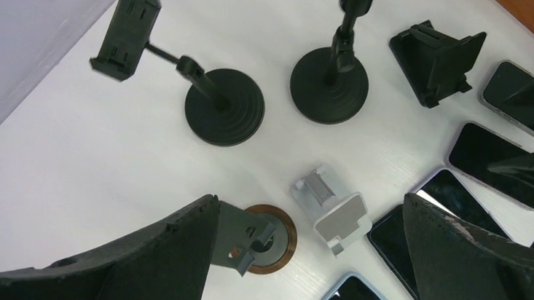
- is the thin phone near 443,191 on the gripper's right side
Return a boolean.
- true
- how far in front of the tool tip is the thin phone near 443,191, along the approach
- ~0.160 m
